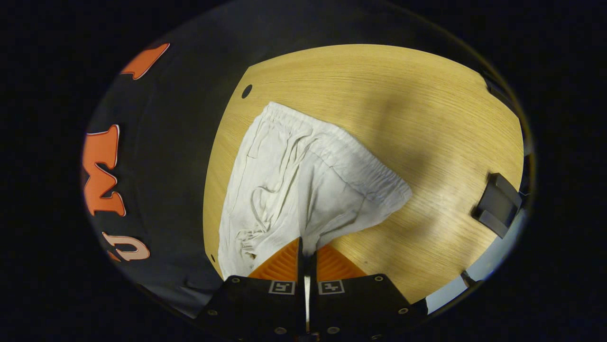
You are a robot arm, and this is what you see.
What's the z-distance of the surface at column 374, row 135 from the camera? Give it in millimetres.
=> around 167 millimetres
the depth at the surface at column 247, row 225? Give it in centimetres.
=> around 29.8 centimetres
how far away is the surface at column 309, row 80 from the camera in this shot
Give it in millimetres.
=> around 238 millimetres
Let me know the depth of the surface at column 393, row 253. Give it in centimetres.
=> around 13.7 centimetres
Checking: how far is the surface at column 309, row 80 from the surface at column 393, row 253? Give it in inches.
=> around 13.5 inches
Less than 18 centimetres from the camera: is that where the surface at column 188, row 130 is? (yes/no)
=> no
